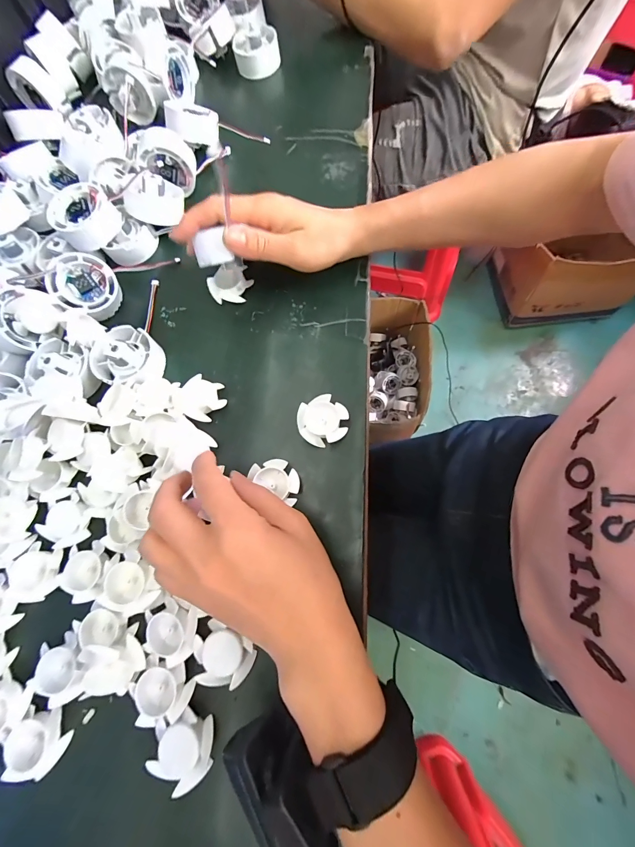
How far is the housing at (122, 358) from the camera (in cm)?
28.7
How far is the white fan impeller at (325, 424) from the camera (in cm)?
26.6
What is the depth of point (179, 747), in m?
0.199
